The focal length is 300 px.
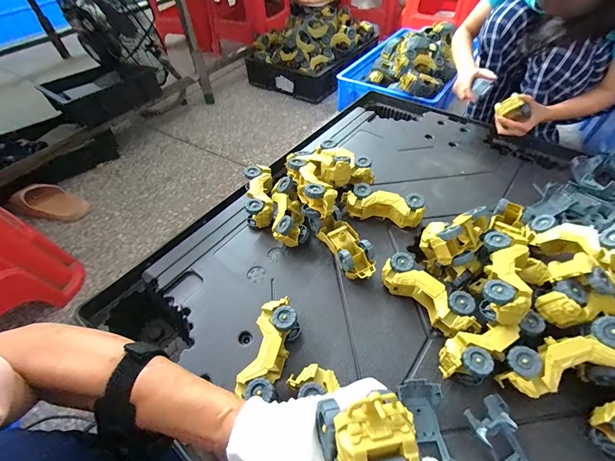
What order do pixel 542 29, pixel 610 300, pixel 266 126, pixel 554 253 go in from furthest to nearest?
pixel 266 126 > pixel 542 29 > pixel 554 253 > pixel 610 300

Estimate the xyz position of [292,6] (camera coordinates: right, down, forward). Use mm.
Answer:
(-81, -1185, 1577)

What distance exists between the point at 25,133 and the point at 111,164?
0.413 m

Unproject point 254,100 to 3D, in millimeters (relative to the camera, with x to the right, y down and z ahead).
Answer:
(-235, -578, 1330)

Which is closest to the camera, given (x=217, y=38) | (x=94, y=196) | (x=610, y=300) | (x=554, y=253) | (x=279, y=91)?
(x=610, y=300)

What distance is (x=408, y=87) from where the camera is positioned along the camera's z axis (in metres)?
0.987

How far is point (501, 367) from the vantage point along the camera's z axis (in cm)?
44.2

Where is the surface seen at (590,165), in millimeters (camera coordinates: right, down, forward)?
(665, -152, 702)

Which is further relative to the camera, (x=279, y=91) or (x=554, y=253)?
(x=279, y=91)

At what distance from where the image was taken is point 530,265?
519mm

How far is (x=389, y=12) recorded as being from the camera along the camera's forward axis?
1.633 meters

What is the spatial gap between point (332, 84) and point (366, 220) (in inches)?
33.21

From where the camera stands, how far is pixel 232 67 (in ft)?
5.025

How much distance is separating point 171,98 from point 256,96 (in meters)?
0.361

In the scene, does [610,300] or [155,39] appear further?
[155,39]

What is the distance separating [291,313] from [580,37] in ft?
2.707

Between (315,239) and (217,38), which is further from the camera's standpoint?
(217,38)

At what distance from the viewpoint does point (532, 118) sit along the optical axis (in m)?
0.691

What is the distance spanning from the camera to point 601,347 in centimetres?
38.4

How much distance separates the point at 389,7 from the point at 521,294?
69.39 inches

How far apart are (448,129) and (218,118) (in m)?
0.899

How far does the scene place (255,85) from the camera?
1399 millimetres

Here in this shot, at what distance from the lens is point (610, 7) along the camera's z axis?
58.8 cm
